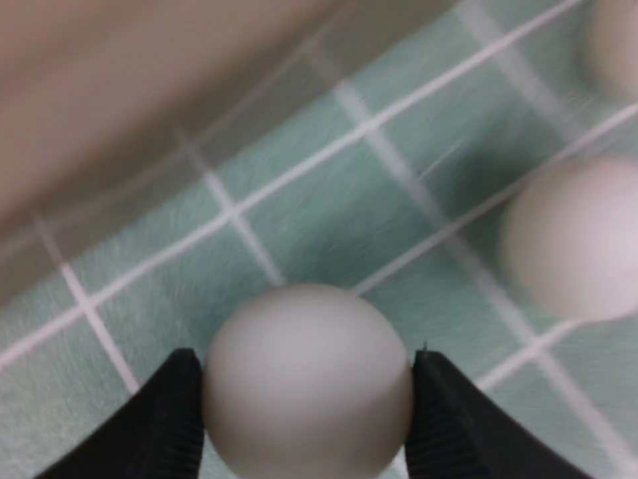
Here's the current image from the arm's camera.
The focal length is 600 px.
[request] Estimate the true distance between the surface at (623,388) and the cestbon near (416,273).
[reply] I can't tell, because I don't see any cestbon.
[request] How far into the scene is the surface at (521,245), counting from the camera?
[reply] Around 15.3 cm
[request] Depth of the white table tennis ball near (308,380) from the viewer?
[reply] Around 10.3 cm
